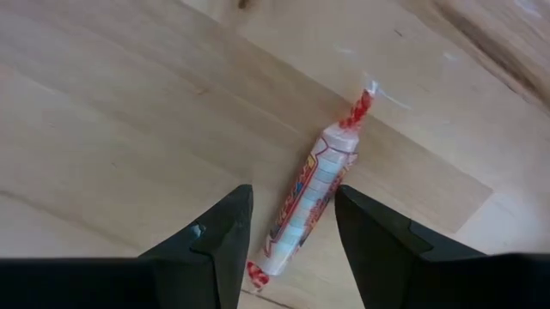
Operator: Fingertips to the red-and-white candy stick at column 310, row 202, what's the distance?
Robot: 8 millimeters
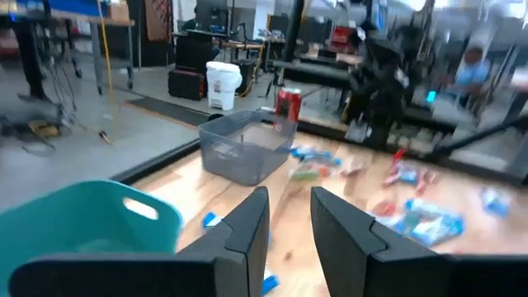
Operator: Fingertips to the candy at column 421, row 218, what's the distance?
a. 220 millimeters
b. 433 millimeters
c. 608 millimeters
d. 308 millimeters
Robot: b
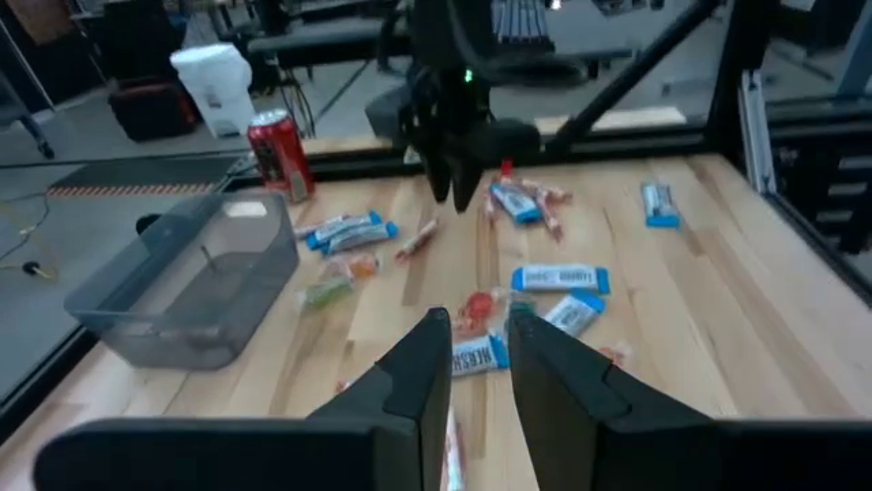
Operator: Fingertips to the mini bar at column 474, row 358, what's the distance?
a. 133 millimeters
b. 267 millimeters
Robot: b
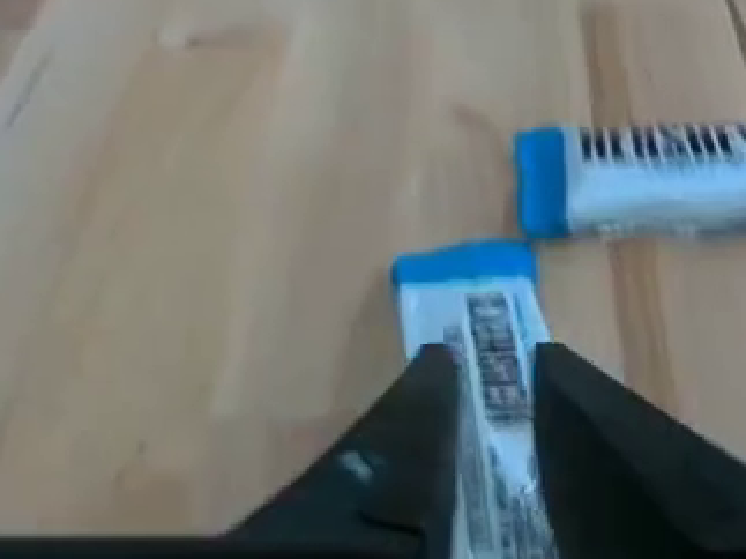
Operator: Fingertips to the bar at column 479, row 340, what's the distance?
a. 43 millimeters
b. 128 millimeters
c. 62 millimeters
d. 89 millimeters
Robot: a
